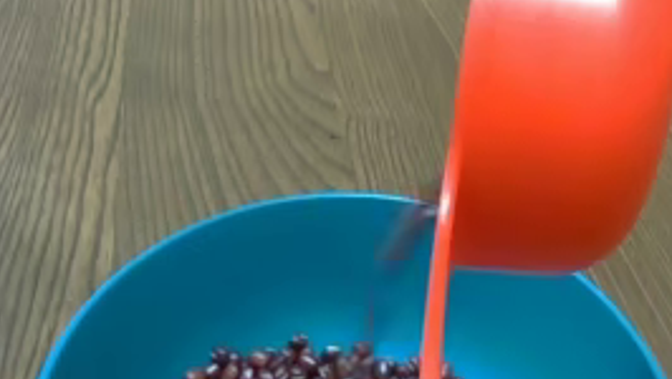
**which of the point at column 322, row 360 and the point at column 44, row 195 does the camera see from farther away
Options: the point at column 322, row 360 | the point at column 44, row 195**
the point at column 44, row 195

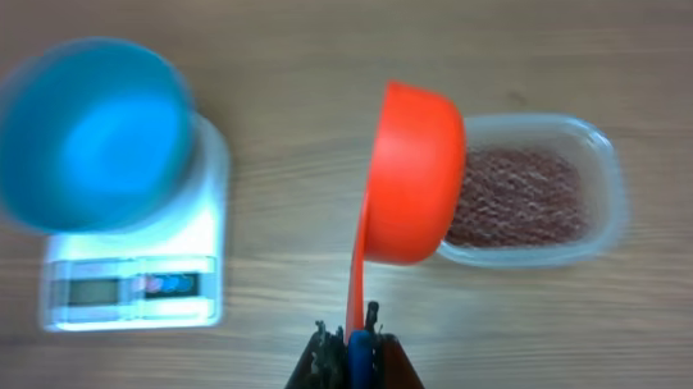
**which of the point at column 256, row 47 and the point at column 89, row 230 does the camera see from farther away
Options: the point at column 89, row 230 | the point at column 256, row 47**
the point at column 256, row 47

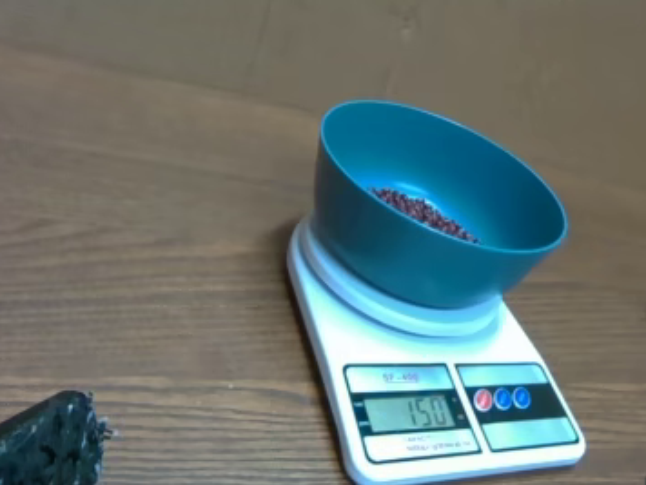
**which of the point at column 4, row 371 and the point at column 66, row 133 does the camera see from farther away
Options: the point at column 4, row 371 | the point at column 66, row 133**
the point at column 66, row 133

